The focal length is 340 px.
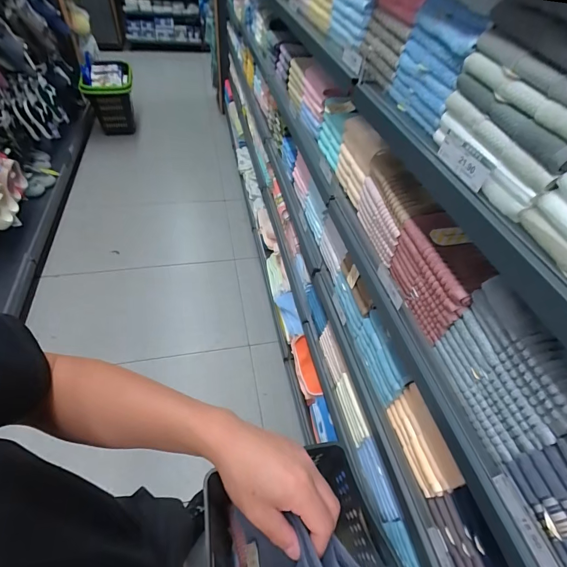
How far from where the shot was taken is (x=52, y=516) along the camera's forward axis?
0.26 m

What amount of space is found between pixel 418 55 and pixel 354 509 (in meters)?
1.06

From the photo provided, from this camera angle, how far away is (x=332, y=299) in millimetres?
1050

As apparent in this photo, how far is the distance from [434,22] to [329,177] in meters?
0.44

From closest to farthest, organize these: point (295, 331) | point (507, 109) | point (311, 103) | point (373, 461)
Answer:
point (507, 109), point (373, 461), point (311, 103), point (295, 331)

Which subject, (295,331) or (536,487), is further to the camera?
(295,331)

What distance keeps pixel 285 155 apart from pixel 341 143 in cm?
71.3

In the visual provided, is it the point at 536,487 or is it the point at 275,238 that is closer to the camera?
the point at 536,487

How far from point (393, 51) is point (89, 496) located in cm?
82.0

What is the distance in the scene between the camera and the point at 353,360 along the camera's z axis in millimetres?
984

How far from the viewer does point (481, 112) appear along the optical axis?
43.6 cm

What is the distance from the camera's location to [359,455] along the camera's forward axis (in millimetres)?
1004

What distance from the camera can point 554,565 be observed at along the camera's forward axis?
0.40m

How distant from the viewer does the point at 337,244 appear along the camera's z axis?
1042mm

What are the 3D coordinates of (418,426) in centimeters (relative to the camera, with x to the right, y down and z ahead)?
(27.8, 29.4, 70.4)

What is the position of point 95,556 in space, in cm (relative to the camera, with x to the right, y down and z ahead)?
(-15.8, 22.9, 28.7)

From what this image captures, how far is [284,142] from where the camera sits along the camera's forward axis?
1.64 metres

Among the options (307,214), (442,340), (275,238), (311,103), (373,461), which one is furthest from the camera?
(275,238)

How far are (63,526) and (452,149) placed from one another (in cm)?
59.1

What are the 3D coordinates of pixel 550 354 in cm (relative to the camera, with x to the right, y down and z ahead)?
(30.6, 8.2, 39.3)

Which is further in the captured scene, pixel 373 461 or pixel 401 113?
pixel 373 461

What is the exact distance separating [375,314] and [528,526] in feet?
1.54

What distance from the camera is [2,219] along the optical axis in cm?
187.7
